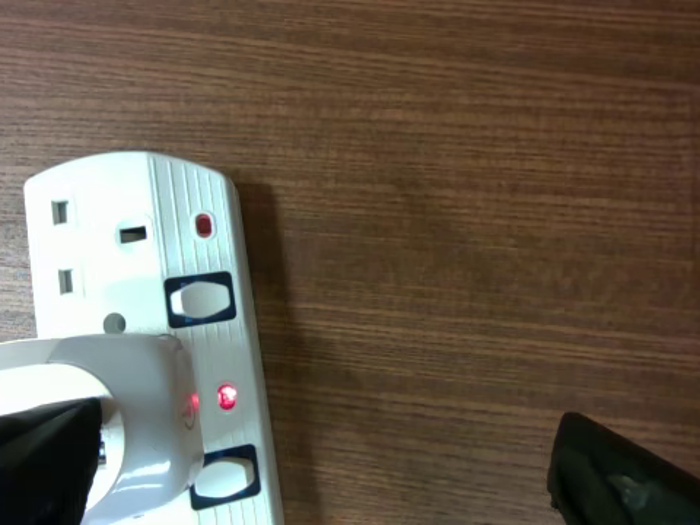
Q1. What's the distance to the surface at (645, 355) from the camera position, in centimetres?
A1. 16.1 centimetres

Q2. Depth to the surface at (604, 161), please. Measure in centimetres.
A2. 16.7 centimetres

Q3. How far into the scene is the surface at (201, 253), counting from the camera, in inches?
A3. 5.8 inches

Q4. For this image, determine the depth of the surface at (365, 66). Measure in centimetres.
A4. 17.2 centimetres

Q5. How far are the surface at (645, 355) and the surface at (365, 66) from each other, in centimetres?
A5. 13.8 centimetres

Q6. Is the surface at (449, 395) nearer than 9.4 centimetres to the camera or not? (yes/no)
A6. No

